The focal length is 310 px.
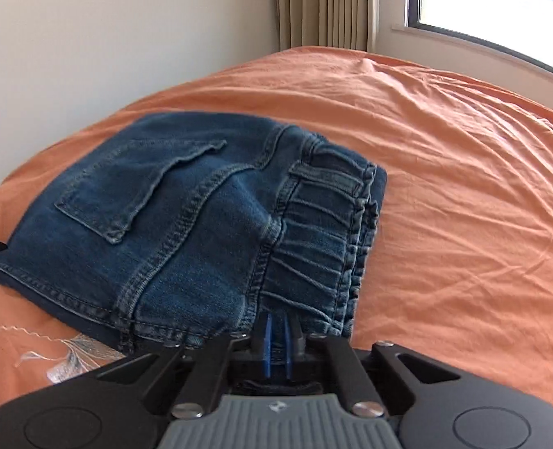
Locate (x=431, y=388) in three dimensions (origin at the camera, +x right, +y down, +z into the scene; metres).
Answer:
(0.036, 0.038, 0.057)

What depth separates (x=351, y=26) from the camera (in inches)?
48.58

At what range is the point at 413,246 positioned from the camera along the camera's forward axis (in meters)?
0.212

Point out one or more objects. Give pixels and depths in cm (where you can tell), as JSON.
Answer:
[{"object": "bright window", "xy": [507, 6]}, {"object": "gathered elastic waistband", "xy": [324, 243]}, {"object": "plain pale wall", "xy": [78, 46], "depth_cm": 68.2}]

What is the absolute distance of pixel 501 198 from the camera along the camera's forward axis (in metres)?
0.265

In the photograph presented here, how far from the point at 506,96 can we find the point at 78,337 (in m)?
0.961

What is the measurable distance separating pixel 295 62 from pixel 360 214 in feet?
2.106

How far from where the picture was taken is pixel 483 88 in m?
0.621

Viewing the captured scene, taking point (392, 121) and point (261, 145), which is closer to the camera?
point (261, 145)

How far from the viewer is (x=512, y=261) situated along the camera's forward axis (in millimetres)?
195

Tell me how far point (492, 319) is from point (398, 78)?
24.47 inches

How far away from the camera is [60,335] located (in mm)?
144

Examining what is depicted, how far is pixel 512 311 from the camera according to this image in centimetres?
16.0

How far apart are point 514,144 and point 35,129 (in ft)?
3.808

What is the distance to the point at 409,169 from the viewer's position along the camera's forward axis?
0.987 feet

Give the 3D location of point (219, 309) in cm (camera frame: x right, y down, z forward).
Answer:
(-2.9, 4.2, 14.7)

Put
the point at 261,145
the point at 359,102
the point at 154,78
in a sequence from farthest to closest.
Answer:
1. the point at 154,78
2. the point at 359,102
3. the point at 261,145

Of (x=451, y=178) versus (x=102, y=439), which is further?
(x=451, y=178)
